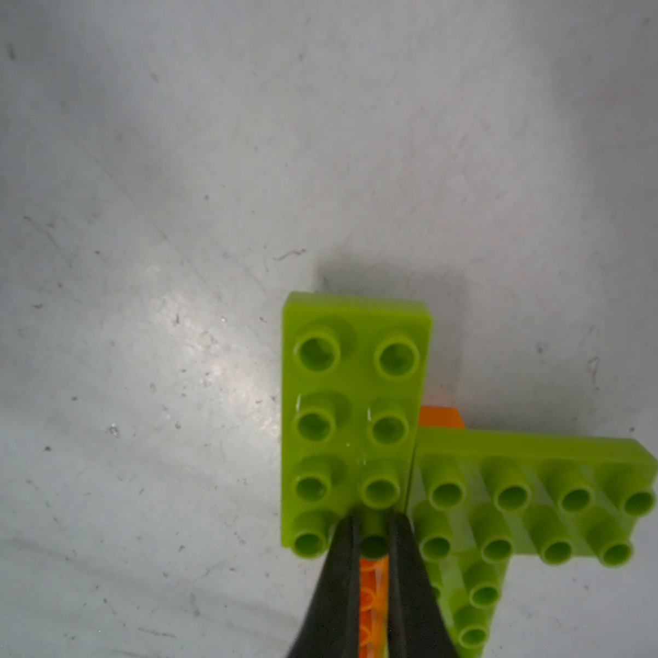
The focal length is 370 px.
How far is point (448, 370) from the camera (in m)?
0.103
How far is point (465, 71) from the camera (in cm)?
7.9
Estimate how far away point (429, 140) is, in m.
0.083
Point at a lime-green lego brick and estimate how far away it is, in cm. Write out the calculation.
Pixel: (548, 497)
Opposite edges: (410, 491), (653, 505)
Apparent span = sqrt((653 - 410)^2 + (505 - 491)^2) = 243 px
True span: about 6.4 cm
Distance = focal length * true span / apparent span = 370 * 6.4 / 243 = 9.7 cm
